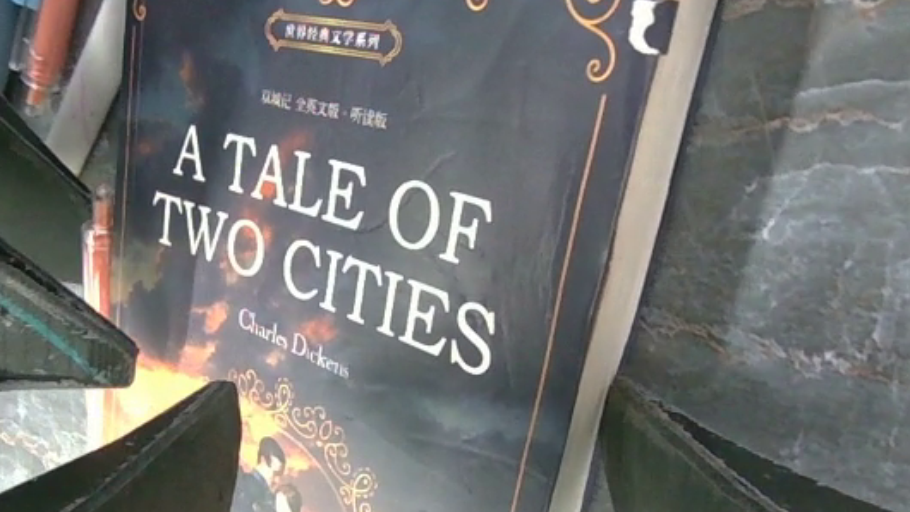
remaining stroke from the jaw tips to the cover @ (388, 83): 47 mm
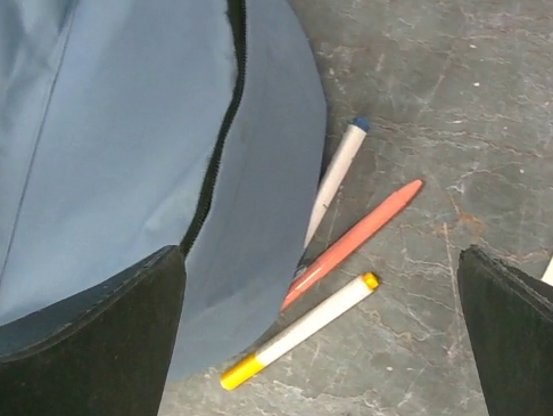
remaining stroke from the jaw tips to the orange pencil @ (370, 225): 105 mm
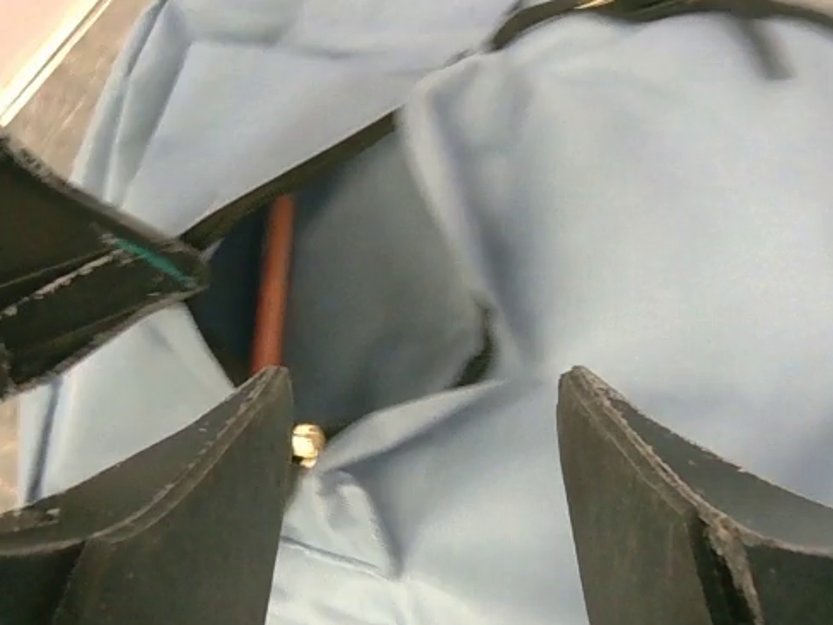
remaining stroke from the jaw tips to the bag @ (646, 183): 138 mm
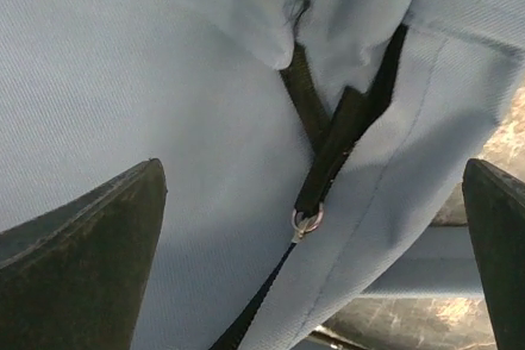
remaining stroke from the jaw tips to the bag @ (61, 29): 76 mm
